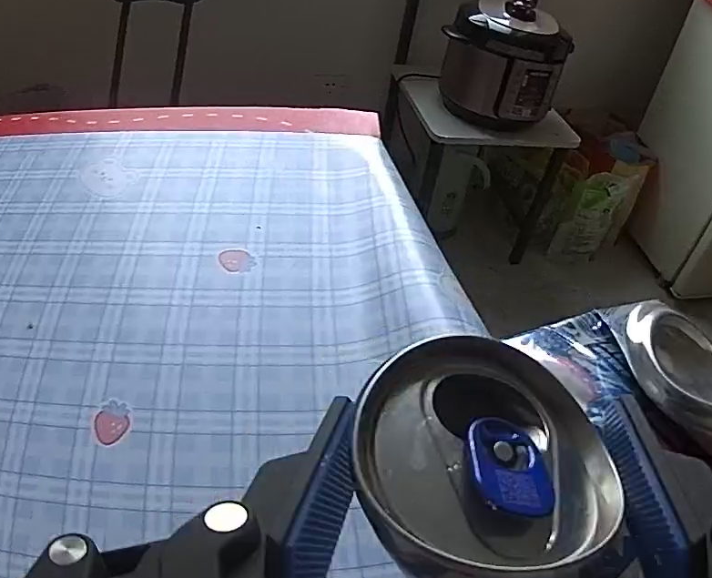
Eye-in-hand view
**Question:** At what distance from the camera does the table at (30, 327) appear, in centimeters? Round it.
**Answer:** Approx. 36 cm

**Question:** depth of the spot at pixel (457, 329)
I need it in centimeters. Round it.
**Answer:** Approx. 36 cm

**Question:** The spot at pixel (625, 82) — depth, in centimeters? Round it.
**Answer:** Approx. 159 cm

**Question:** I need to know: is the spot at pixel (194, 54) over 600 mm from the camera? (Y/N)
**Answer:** Y

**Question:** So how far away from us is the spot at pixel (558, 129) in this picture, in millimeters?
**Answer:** Approx. 1262 mm

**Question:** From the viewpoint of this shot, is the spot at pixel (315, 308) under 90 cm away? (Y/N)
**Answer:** Y

